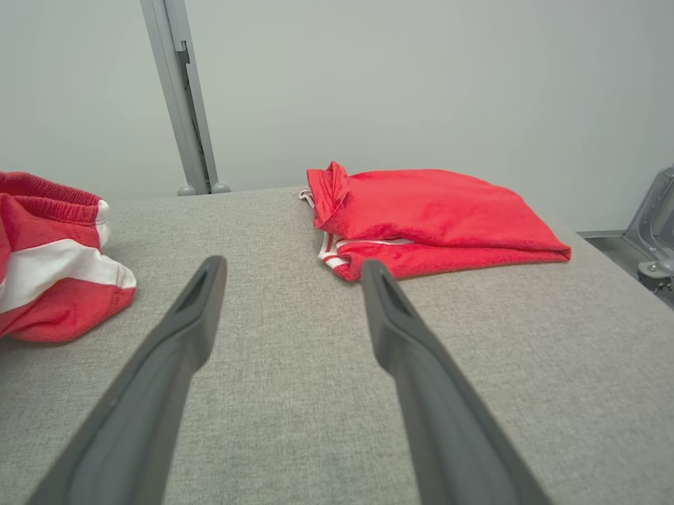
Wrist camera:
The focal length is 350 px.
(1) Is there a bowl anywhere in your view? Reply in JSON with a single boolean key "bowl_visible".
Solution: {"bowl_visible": false}
(2) Camera-to-garment located at x=11, y=238 range?
Solution: 0.177 m
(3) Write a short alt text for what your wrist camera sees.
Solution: Robot gripper above a table with red clothing
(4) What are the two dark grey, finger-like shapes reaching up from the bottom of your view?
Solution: The gripper's fingers
